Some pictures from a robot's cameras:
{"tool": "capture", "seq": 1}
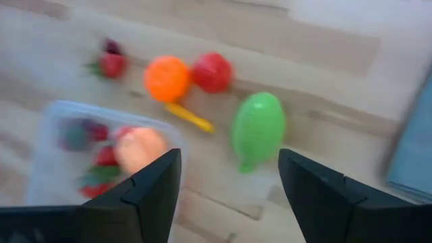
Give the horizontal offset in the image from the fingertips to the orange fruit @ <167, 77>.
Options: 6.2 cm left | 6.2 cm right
6.2 cm left
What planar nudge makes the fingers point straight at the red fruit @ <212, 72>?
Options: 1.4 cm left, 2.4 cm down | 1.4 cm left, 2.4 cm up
1.4 cm left, 2.4 cm up
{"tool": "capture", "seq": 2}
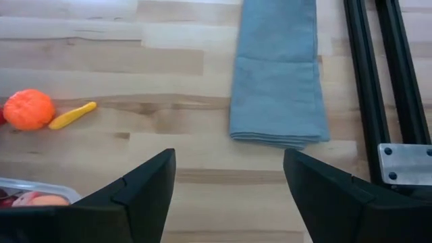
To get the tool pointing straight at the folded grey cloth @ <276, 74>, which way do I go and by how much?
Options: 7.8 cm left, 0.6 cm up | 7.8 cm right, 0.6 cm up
7.8 cm right, 0.6 cm up
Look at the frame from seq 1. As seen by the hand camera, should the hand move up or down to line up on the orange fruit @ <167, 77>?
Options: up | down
up
